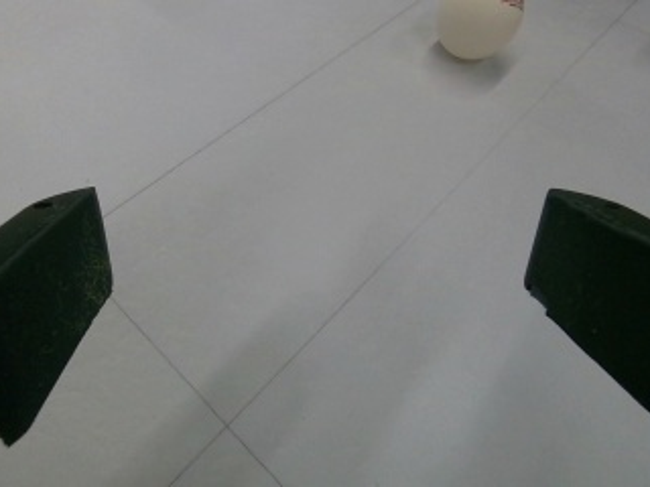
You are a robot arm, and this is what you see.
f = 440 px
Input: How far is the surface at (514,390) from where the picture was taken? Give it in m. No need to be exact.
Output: 0.15 metres
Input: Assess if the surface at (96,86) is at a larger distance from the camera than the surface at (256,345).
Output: yes
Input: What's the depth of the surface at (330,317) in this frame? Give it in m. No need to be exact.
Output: 0.16 metres
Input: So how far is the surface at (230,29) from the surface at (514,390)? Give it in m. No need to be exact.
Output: 0.22 metres
